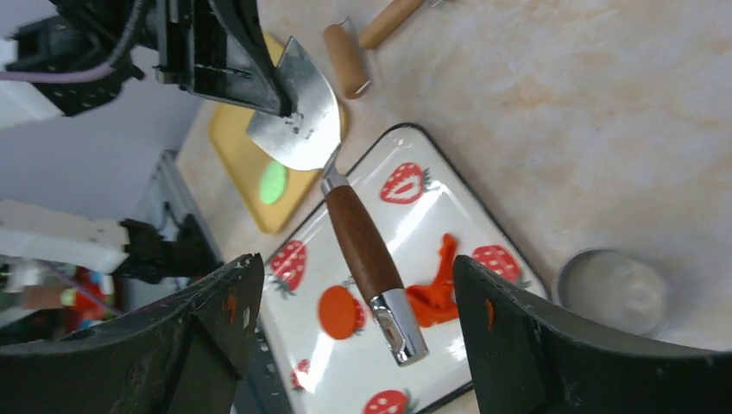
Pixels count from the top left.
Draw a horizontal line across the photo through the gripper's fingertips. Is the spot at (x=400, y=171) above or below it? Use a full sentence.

In the photo, the spot at (x=400, y=171) is above the gripper's fingertips.

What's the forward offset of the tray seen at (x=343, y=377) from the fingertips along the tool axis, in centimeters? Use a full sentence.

In the pointing direction, the distance still to close between the jaws and the tray seen at (x=343, y=377) is 5 cm.

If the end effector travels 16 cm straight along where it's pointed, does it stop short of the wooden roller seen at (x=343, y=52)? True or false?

True

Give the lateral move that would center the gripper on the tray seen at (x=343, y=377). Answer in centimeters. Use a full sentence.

The side-to-side move that centers the gripper on the tray seen at (x=343, y=377) is 2 cm to the left.

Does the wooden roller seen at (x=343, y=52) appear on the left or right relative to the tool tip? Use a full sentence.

In this image, the wooden roller seen at (x=343, y=52) sits on the gripper's left.

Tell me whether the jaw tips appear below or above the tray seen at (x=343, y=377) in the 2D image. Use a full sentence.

In the 2D image, the jaw tips are above the tray seen at (x=343, y=377).

